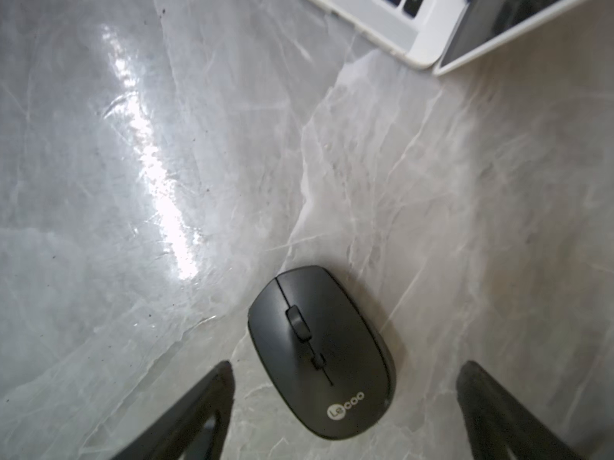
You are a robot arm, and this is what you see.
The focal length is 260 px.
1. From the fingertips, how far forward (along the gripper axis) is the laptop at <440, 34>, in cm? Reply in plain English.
Along the gripper's pointing direction, the laptop at <440, 34> lies ahead of the fingertips by 8.9 centimetres.
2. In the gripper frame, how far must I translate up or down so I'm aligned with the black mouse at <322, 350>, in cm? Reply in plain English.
The up/down offset of the black mouse at <322, 350> from the tool axis, in gripper coordinates, is 2.3 centimetres down.
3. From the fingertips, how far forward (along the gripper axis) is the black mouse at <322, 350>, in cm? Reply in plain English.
Along the gripper's pointing direction, the black mouse at <322, 350> lies ahead of the fingertips by 2.9 centimetres.
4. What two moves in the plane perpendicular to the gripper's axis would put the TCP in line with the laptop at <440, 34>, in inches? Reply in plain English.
The in-plane displacement from the gripper axis to the laptop at <440, 34> amounts to 1.8 inches to the right and 4.4 inches up.
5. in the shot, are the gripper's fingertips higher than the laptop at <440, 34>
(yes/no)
No.
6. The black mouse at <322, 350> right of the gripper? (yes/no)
No.
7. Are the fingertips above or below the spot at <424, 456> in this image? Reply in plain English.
The fingertips appear above the spot at <424, 456> in the image.
